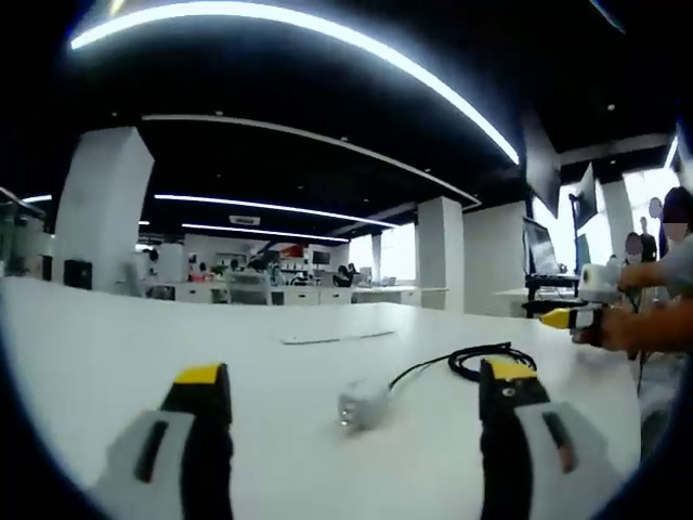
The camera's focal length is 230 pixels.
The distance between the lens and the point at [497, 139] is 2.09 m.
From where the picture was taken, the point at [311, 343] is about 0.46 m away.
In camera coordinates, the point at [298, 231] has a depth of 6.19 m.
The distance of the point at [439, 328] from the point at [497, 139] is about 2.71 m.
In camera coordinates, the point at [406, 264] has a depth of 5.88 m.
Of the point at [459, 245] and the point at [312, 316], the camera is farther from the point at [459, 245].
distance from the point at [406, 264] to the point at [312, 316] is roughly 5.31 m
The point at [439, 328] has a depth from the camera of 0.61 m.
